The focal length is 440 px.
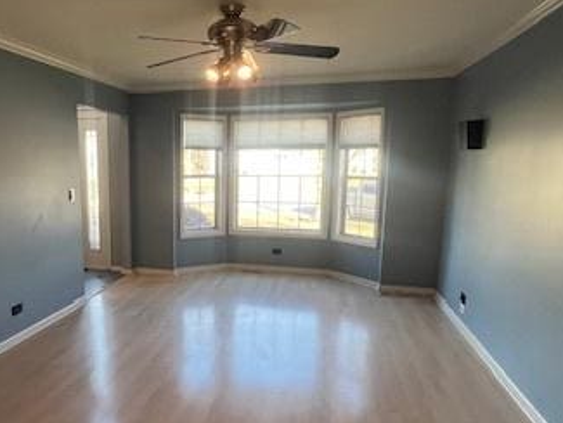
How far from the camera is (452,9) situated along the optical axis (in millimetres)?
3166

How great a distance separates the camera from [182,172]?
18.7 feet

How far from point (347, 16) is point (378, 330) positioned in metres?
2.67

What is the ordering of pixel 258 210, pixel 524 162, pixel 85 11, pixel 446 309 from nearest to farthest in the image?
pixel 85 11
pixel 524 162
pixel 446 309
pixel 258 210

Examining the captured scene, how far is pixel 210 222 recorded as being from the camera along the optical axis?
238 inches

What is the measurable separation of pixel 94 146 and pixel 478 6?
4.43 meters

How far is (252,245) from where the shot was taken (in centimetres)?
615

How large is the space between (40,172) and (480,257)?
3.79m

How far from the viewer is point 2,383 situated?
2635mm

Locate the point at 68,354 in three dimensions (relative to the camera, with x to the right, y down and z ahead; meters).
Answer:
(-1.70, 1.14, 3.17)

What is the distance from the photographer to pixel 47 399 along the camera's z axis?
99.3 inches

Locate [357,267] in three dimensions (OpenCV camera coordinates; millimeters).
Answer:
(857, 724, 5795)

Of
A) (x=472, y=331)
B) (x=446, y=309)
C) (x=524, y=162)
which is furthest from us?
(x=446, y=309)

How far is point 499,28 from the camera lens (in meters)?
3.67

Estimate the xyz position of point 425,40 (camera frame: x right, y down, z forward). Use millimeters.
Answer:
(1076, -1357, 3963)

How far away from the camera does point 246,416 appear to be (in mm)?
2627

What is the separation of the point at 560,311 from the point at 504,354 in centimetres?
79

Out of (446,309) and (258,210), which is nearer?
(446,309)

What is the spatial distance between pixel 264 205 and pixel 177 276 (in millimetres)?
1528

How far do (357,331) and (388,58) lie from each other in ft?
8.40

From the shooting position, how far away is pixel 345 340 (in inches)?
156

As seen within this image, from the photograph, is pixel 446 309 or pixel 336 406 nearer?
pixel 336 406
